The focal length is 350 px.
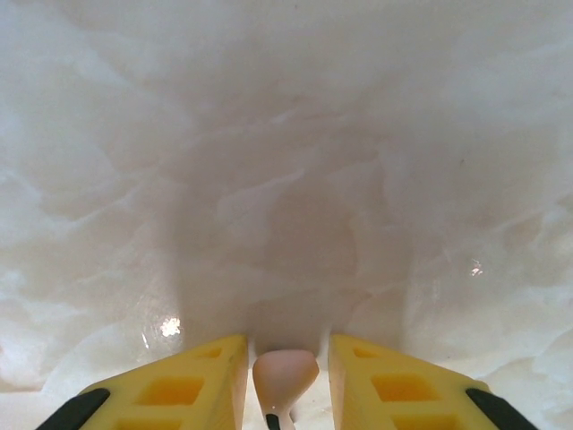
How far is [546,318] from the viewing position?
8.9 centimetres

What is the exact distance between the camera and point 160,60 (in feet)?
0.230

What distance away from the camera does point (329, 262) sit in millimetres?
84

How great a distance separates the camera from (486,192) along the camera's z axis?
78 mm

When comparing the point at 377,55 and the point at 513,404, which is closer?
the point at 377,55

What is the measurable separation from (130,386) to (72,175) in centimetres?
4.7

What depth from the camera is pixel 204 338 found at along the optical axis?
0.300ft

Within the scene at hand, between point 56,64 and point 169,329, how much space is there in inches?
2.56

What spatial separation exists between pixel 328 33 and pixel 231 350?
7.0 centimetres

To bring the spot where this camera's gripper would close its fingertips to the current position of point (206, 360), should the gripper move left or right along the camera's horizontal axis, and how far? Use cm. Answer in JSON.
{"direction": "left", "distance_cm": 1.8}

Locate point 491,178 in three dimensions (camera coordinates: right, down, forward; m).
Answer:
(0.045, -0.009, 0.077)

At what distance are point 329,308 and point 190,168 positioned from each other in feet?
0.155

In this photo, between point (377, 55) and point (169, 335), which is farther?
point (169, 335)

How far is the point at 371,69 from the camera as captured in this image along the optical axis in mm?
70

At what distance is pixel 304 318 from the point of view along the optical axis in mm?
89

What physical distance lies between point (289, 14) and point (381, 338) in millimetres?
78

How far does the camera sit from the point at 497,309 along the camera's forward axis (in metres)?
0.088

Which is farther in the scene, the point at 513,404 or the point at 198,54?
the point at 513,404

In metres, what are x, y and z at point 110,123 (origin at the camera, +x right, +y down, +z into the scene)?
(-0.037, -0.020, 0.074)

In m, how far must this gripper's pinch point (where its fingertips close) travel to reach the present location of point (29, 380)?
0.072

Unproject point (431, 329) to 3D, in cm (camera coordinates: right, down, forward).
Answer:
(3.7, 2.8, 9.0)

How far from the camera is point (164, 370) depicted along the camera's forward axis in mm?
71

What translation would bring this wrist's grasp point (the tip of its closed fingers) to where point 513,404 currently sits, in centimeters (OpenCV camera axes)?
(6.3, 1.7, 0.5)
